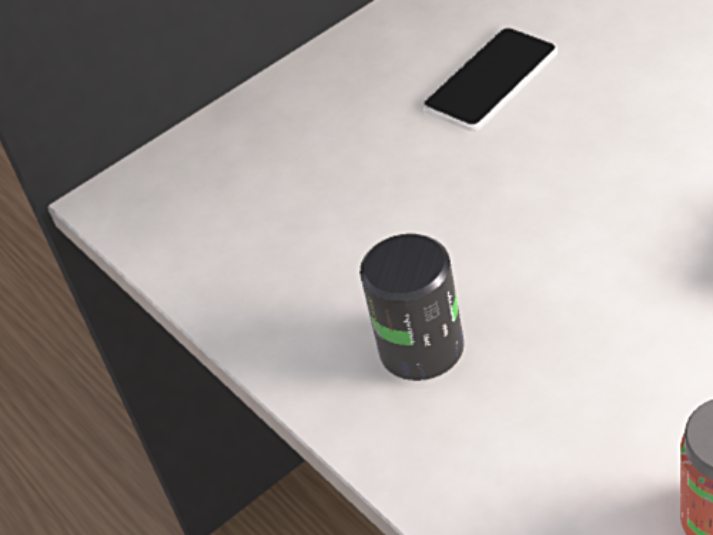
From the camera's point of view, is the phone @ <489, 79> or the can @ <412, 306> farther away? phone
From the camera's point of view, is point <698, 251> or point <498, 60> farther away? point <498, 60>
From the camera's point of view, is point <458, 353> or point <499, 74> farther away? point <499, 74>
